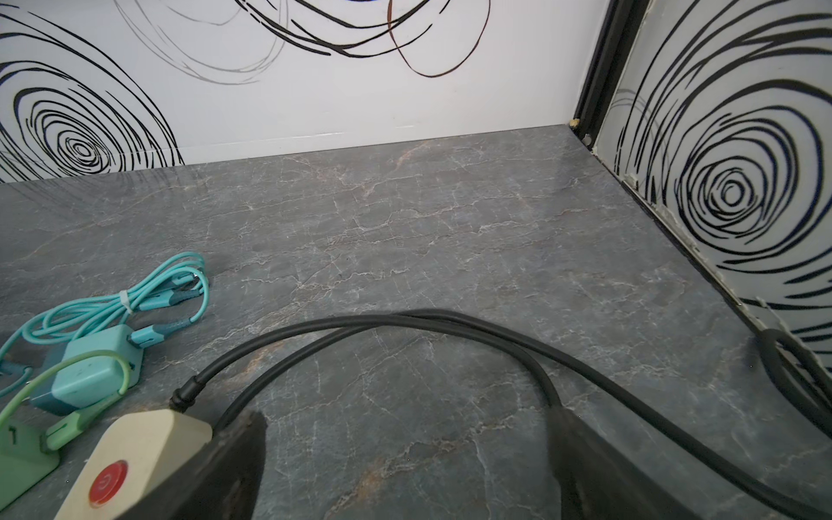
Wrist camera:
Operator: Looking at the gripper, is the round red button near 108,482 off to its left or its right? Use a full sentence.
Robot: In the photo, the round red button near 108,482 is found to the left of the gripper.
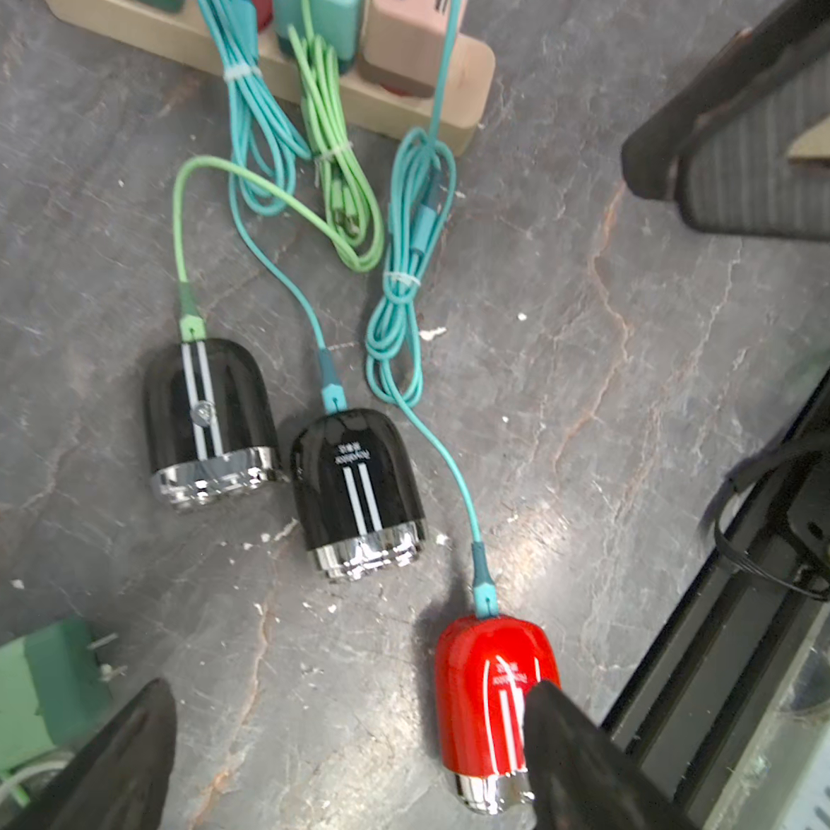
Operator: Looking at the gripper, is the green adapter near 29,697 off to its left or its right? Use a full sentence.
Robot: In the photo, the green adapter near 29,697 is found to the left of the gripper.
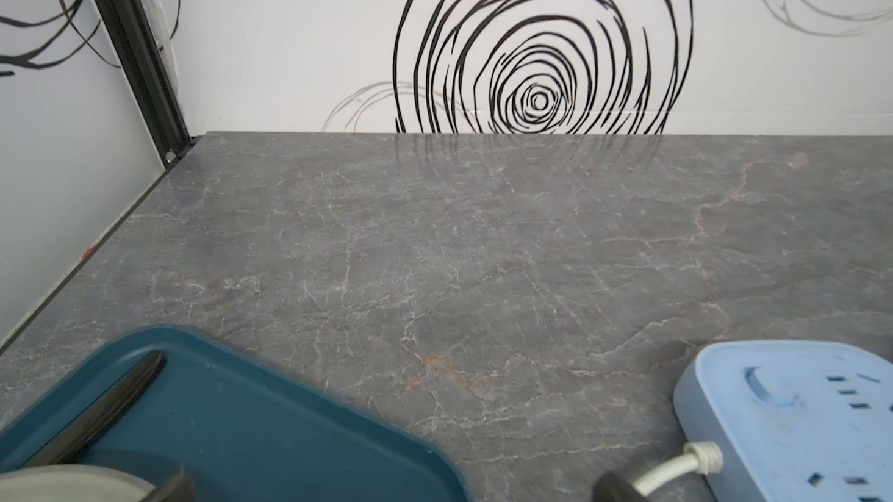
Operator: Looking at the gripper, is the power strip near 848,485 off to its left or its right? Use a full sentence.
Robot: In the photo, the power strip near 848,485 is found to the right of the gripper.
